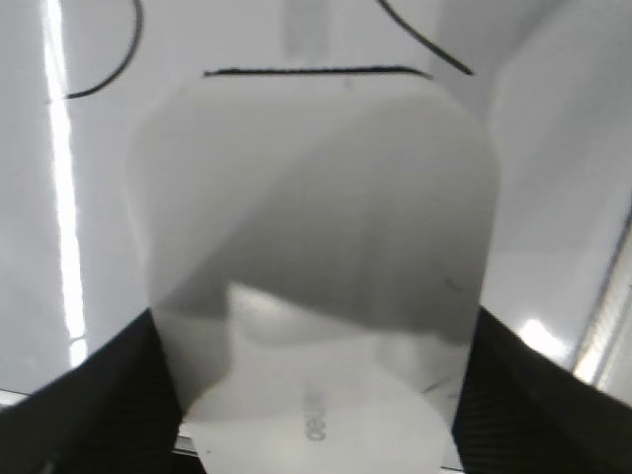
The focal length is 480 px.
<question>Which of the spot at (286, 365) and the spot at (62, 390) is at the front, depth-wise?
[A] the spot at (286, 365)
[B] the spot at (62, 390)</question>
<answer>B</answer>
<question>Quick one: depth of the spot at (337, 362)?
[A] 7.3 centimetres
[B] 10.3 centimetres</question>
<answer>B</answer>
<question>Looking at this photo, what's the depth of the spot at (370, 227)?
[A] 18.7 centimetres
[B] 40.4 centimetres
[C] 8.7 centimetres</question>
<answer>C</answer>
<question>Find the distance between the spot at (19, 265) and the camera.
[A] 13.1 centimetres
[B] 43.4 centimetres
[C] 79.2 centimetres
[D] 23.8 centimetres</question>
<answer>D</answer>
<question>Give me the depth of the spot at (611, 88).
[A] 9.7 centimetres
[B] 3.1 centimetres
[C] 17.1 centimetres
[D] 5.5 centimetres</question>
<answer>C</answer>
